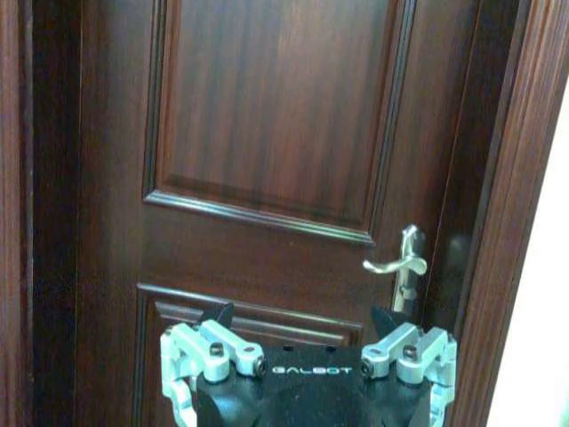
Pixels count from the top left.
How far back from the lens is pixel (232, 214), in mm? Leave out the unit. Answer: 555
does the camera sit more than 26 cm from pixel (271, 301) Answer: Yes
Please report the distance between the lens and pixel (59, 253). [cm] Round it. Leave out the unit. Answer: 51
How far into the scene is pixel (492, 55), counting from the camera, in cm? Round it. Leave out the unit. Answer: 46
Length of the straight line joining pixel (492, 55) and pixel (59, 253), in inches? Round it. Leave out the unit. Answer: 30
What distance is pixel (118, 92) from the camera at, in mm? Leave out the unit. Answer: 523
